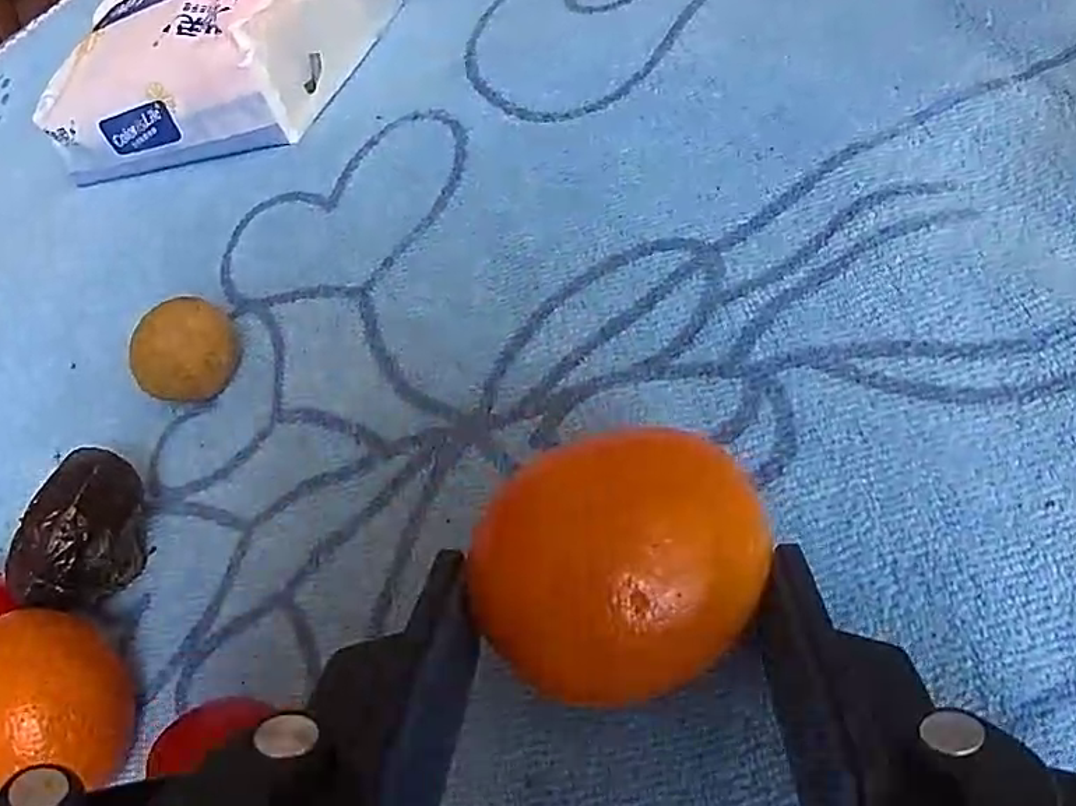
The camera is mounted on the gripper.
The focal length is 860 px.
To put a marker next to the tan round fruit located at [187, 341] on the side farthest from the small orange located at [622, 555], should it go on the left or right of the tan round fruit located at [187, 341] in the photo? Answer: left
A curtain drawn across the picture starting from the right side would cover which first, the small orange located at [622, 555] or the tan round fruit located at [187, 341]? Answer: the small orange
